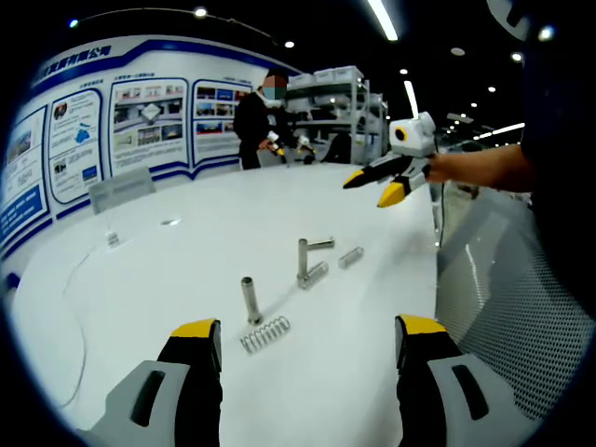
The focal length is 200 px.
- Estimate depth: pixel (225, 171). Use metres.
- 2.45 m.
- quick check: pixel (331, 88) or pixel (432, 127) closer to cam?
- Pixel (432, 127).
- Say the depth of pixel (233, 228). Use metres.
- 0.42 m.
